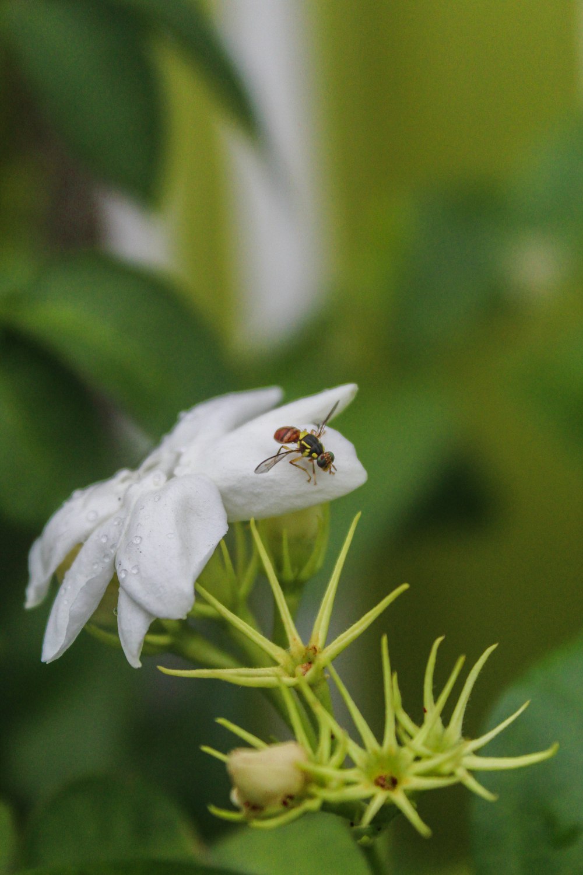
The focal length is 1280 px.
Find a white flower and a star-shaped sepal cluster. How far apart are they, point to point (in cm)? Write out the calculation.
White flower: at (178, 513), depth: about 12.0 cm
Star-shaped sepal cluster: at (295, 648), depth: about 11.5 cm
Offset across the image: about 1.6 cm
Depth offset = 12.0 - 11.5 = 0.5 cm
Distance = sqrt(offset across the image^2 + depth offset^2) = sqrt(1.6^2 + 0.5^2) = 1.7 cm
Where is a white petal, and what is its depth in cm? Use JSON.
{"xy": [283, 476], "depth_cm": 12.5}
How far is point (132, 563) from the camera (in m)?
0.12
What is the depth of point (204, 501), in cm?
12.1
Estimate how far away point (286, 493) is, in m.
0.12
